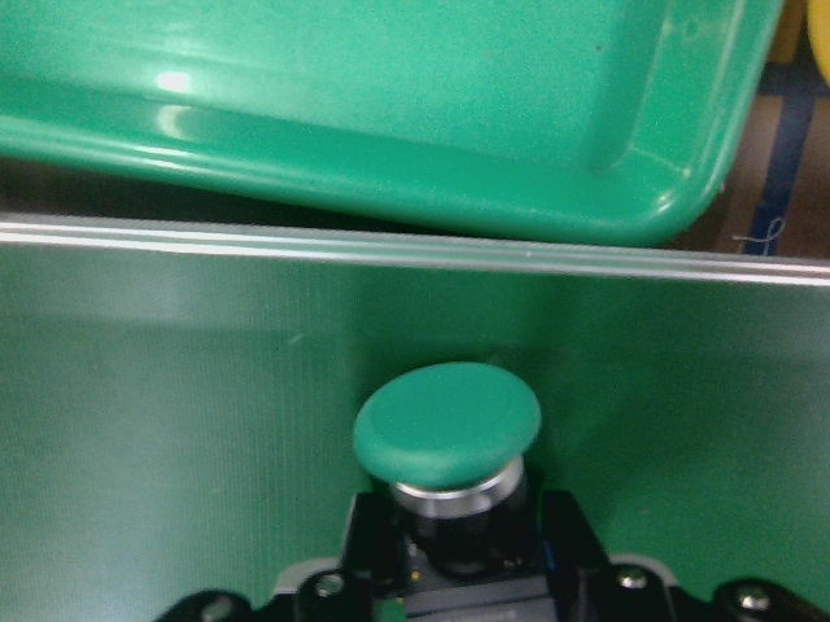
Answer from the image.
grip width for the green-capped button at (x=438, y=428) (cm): 3.8
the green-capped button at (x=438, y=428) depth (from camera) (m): 0.124
